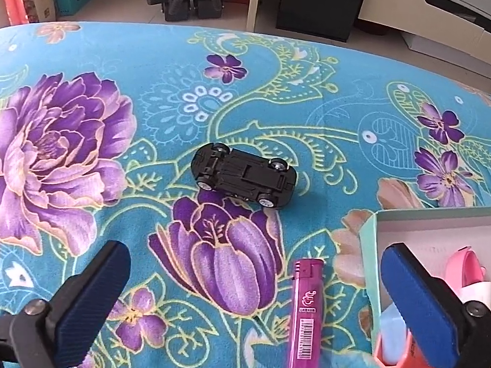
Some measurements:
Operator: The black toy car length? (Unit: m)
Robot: 0.074 m
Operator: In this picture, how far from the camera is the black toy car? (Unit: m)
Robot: 0.206 m
